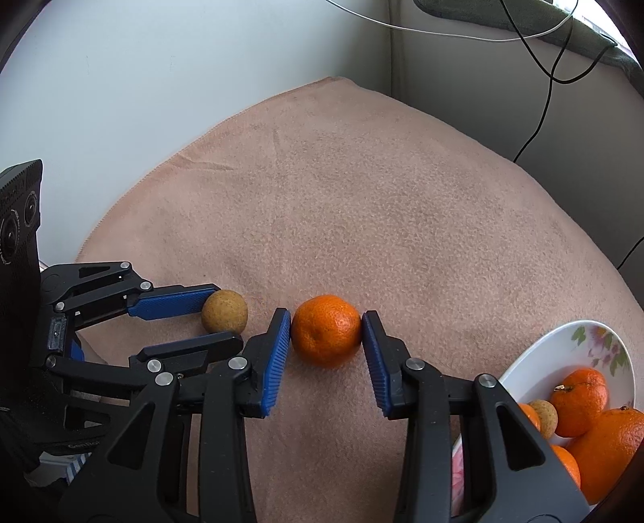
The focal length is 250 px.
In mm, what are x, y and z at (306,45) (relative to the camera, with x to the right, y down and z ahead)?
(-22, -271, 236)

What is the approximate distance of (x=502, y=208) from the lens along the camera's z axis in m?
0.152

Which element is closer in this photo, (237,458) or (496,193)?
(237,458)

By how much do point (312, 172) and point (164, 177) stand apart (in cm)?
17.4

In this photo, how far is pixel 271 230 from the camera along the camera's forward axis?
17.0 centimetres

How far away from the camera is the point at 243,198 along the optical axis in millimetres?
192

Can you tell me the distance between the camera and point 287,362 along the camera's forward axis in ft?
0.409

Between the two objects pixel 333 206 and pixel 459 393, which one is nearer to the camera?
pixel 459 393

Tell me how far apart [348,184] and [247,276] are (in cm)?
10.0

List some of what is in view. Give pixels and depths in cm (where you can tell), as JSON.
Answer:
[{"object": "pinkish-beige fleece blanket", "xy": [362, 209], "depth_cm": 16.9}, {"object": "white floral bowl", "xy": [564, 346]}, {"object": "speckled brown round fruit", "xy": [224, 312], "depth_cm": 11.7}, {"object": "orange mandarin", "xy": [326, 331], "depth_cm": 10.6}]

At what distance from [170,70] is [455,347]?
1.094ft

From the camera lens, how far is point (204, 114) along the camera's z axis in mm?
227

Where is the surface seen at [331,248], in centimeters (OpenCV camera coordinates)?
(0.5, -0.4, 15.8)

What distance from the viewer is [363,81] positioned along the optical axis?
33.7 centimetres

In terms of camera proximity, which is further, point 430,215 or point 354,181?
point 354,181

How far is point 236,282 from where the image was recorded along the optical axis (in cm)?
15.4

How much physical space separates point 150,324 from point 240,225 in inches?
4.07

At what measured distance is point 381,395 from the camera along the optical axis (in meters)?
0.071
